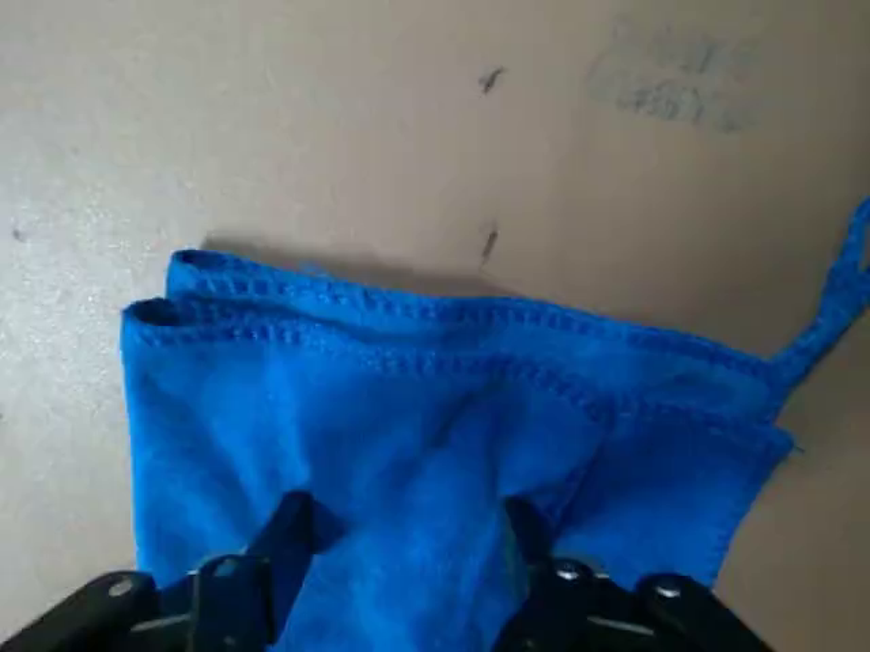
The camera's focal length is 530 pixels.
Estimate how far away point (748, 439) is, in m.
0.134
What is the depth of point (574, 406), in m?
0.132
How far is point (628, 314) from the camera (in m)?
0.133
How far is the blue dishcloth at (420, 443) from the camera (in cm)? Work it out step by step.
Physical span ≈ 16.9 cm
Edges: (133, 464), (772, 418)
Span in the image = √((772 − 133)² + (464 − 418)²) = 641 px
Depth = focal length × physical span ÷ span in the image = 530 × 16.9 ÷ 641 = 14.0 cm
